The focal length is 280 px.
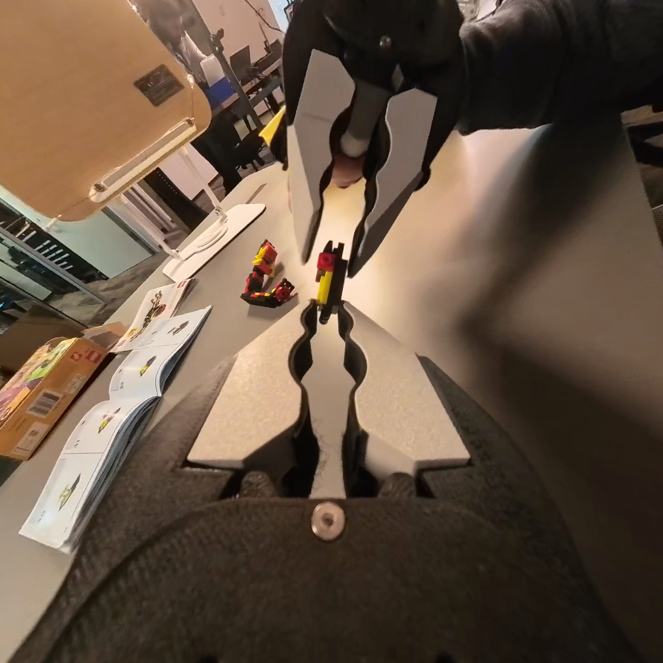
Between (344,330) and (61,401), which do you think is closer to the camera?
(344,330)

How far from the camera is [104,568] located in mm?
47

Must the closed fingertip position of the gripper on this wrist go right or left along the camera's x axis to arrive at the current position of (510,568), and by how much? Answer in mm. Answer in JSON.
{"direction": "right", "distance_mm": 28}

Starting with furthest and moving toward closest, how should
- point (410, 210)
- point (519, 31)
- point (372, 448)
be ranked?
point (410, 210) > point (519, 31) > point (372, 448)

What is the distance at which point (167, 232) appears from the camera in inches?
170.11

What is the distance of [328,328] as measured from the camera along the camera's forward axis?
0.25 meters

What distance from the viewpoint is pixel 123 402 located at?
306 millimetres

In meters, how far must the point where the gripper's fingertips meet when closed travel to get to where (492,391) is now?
0.10

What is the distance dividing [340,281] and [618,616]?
0.516 ft

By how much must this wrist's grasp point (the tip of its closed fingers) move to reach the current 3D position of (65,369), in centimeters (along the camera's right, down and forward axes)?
(-36.6, 6.7, 23.0)

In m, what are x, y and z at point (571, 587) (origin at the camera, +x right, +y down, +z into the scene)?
(0.040, 0.042, 0.046)

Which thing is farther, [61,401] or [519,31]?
[61,401]

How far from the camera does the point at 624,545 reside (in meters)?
0.10

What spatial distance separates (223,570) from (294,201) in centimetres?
13.8

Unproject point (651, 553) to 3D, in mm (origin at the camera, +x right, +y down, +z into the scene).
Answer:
(114, 79, 99)

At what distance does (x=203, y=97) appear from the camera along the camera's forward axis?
501 millimetres

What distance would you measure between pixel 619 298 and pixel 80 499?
1.350 feet

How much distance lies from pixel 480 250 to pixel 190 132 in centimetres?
52.3

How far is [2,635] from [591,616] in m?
0.36

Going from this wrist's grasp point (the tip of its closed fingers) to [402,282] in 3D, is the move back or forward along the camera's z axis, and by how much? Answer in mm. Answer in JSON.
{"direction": "forward", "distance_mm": 92}

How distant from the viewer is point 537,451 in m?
0.13

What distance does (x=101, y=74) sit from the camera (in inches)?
16.52

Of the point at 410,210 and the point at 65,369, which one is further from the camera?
the point at 65,369

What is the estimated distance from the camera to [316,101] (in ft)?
0.44

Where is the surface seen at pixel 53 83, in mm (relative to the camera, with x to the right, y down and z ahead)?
(-389, -347, 389)

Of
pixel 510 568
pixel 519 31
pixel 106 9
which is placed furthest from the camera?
pixel 106 9

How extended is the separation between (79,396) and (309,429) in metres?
0.40
